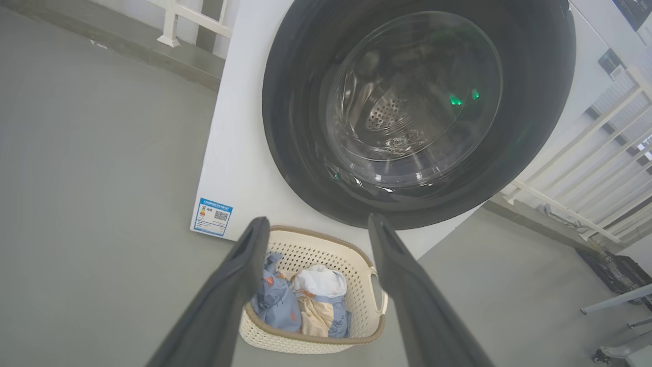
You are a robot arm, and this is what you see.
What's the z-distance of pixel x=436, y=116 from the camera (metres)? It's 0.479 m away.
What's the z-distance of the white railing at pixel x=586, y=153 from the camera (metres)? It's 1.436 m away.
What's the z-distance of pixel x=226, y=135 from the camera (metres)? It's 0.425 m away.
